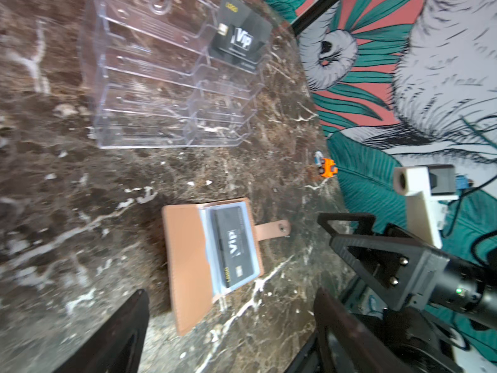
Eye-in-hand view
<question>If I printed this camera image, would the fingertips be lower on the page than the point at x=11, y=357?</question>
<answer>No.</answer>
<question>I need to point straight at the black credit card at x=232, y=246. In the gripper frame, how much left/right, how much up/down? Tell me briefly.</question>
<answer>It's 0.4cm right and 10.2cm down.</answer>
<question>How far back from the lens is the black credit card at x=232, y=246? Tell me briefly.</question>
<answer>Close to 26.7cm.</answer>
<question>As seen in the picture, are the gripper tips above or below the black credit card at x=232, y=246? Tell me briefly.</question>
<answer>In the picture, the gripper tips are below the black credit card at x=232, y=246.</answer>
